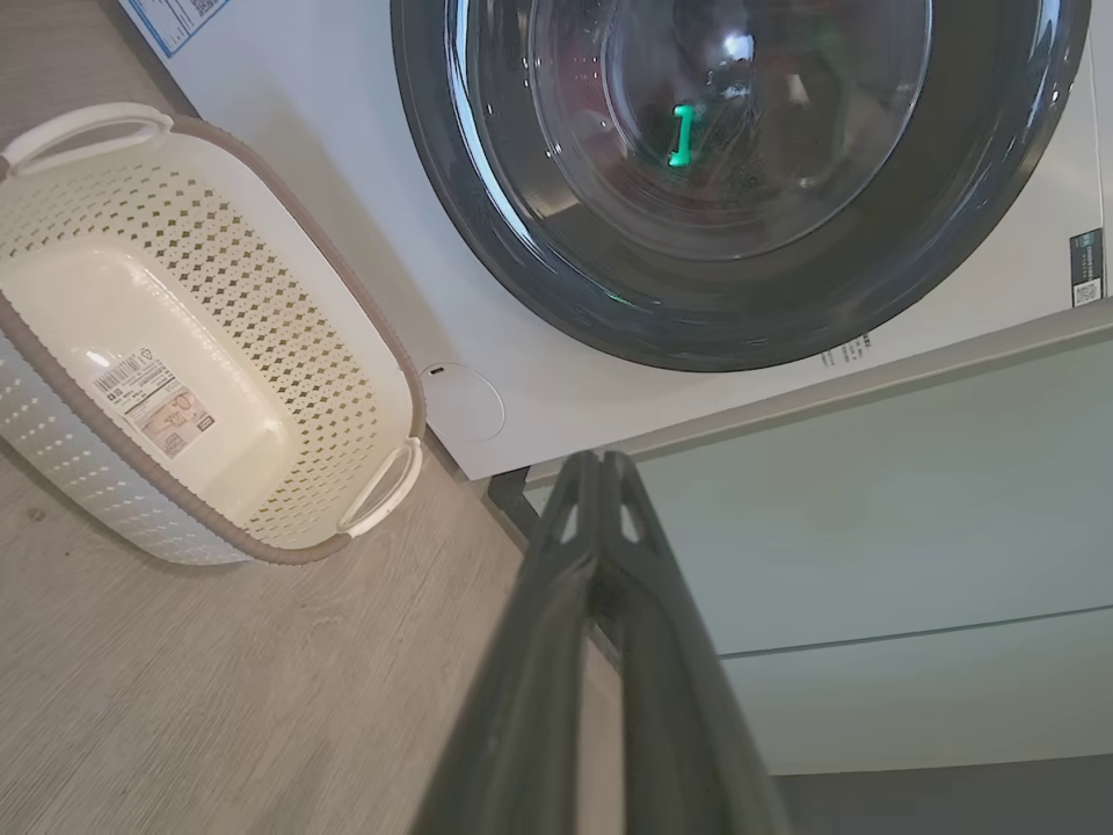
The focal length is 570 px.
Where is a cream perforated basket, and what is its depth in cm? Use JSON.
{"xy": [162, 343], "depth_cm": 46.5}
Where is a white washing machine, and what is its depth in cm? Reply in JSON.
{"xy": [673, 204], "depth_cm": 50.0}
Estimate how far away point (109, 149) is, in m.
0.350
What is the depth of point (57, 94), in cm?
45.1
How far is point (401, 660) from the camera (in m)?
0.601
